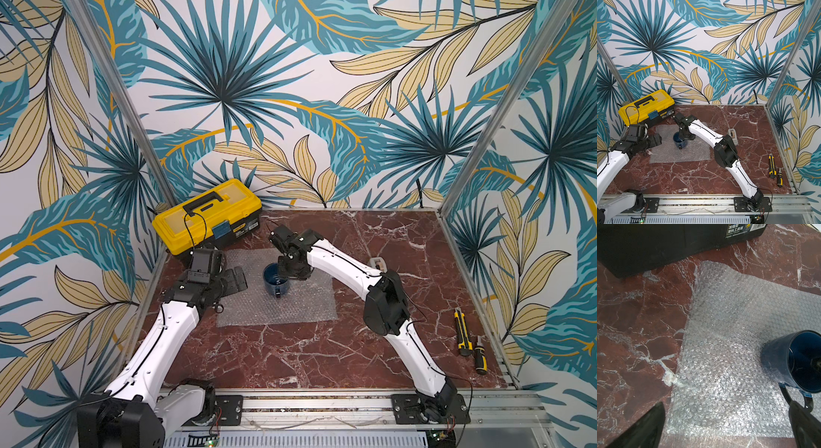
**Before grasping the mug at (776, 359), does the gripper need to go left?**
Nope

**How much farther forward along the tool axis is the mug at (776, 359) than the fingertips?**
About 11.3 cm along the axis.

